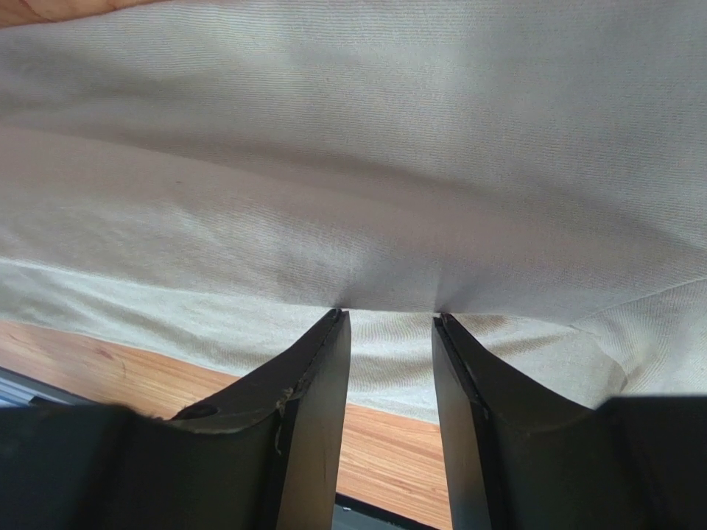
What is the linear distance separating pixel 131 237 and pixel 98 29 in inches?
3.09

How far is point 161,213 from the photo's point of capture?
19.2 cm

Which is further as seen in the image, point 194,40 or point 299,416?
point 194,40

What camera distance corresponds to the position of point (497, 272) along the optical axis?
15.0cm

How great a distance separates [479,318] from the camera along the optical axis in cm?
17.8

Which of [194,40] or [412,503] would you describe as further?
[412,503]

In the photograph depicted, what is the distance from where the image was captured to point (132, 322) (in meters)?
0.313

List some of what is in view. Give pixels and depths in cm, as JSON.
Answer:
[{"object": "t-shirt", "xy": [456, 154], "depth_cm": 14.1}]

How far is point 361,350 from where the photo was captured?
218 millimetres

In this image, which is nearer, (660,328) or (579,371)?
(660,328)

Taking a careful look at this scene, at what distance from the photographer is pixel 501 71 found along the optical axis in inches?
4.75

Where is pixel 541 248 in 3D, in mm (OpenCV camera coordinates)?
(58, -5, 141)

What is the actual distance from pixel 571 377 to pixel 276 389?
0.436 feet

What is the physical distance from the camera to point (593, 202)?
13.0 centimetres

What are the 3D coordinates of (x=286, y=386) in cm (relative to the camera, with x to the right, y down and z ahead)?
(-1.2, 2.2, 8.8)

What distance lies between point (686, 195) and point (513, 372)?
0.073m

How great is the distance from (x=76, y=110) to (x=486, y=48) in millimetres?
162

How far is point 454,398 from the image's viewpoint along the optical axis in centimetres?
8.0
